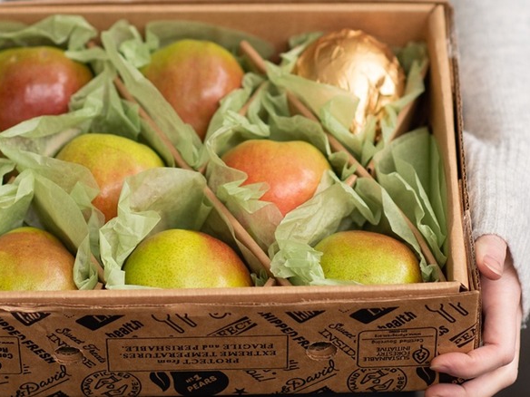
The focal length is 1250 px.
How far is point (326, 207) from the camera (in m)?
0.813
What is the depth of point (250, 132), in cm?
88.0
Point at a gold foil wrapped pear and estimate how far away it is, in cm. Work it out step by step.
Position in the image: (355, 70)
Opposite edges: (309, 44), (399, 96)
Apparent size = √((399 − 309)² + (96 − 44)²) = 104 px
Actual size ≈ 7.4 cm
Distance from the camera = focal length × actual size / apparent size = 1250 × 7.4 / 104 = 88.9 cm
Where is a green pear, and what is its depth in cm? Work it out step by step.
Position in the image: (185, 262)
Opposite edges: (126, 259), (245, 266)
Apparent size = √((245 − 126)² + (266 − 259)²) = 119 px
Actual size ≈ 7.5 cm
Distance from the camera = focal length × actual size / apparent size = 1250 × 7.5 / 119 = 78.8 cm
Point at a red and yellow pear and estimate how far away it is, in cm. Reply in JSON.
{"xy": [27, 83], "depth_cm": 89.7}
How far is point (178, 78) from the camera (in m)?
0.903
